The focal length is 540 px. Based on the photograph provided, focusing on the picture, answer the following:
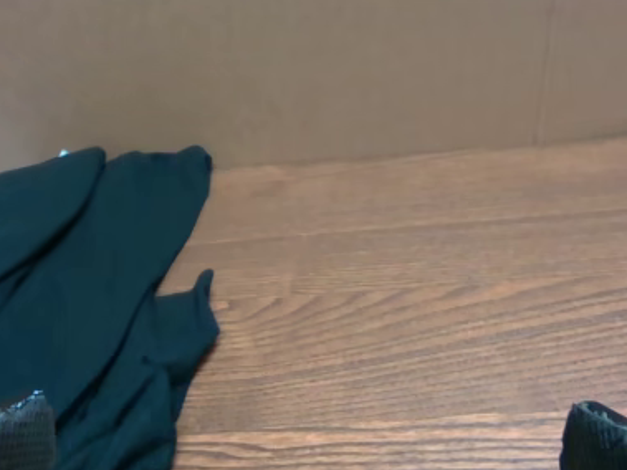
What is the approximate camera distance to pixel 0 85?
1.877ft

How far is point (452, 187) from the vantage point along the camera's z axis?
1.753 feet

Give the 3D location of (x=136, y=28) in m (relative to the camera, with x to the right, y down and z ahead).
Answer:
(-0.179, -0.208, 0.539)

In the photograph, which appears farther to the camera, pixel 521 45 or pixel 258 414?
pixel 521 45

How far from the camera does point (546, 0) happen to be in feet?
1.74

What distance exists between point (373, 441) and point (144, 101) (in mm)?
446

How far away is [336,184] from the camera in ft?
1.85

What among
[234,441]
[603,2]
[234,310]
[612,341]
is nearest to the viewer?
[234,441]

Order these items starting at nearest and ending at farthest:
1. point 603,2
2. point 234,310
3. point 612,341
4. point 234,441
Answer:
point 234,441 → point 612,341 → point 234,310 → point 603,2

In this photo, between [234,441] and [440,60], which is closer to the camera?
[234,441]

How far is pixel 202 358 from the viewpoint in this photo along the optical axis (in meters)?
0.35

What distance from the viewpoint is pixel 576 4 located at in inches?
21.04

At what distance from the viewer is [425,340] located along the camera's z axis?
1.153 ft

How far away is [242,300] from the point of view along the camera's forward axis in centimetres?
40.6

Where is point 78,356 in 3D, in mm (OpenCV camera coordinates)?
(-147, 76, 336)

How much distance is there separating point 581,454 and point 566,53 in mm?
567

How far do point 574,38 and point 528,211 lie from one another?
0.688 feet

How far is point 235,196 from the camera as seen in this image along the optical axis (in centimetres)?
56.2

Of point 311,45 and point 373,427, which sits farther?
point 311,45

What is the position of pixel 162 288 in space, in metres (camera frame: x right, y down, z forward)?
(-0.120, 0.043, 0.428)

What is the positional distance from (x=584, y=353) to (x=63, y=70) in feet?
1.80

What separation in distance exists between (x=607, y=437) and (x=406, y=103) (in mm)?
537

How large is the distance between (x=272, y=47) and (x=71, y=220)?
261 millimetres
